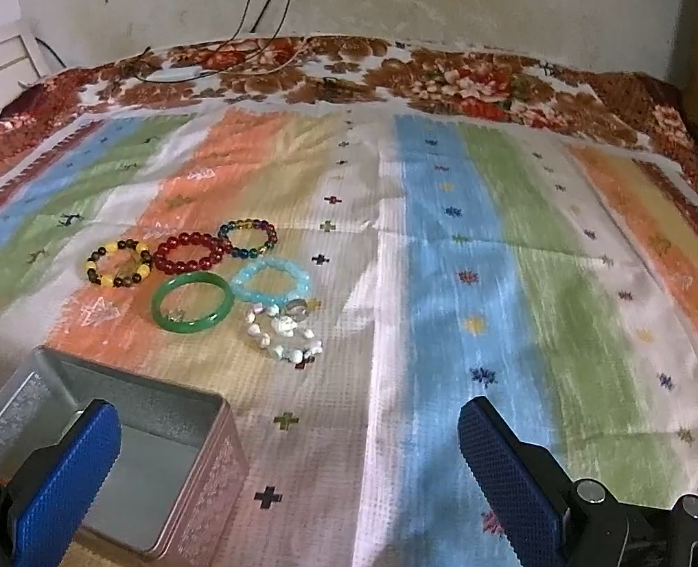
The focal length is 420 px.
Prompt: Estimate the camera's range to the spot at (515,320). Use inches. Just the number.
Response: 14.1

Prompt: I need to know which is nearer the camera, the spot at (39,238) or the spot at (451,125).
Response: spot at (39,238)

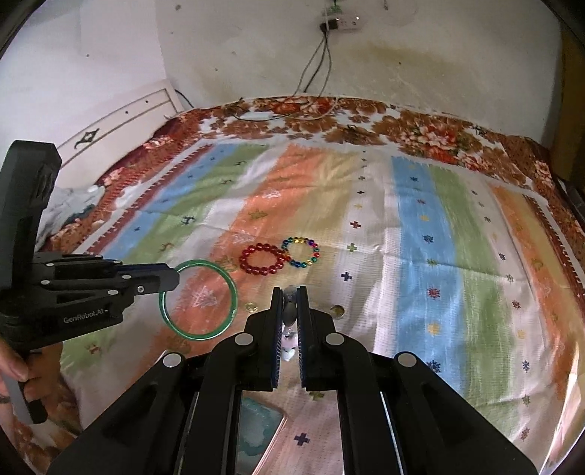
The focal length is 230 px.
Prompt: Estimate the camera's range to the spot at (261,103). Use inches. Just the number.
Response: 37.9

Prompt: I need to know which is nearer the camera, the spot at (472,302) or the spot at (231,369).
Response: spot at (231,369)

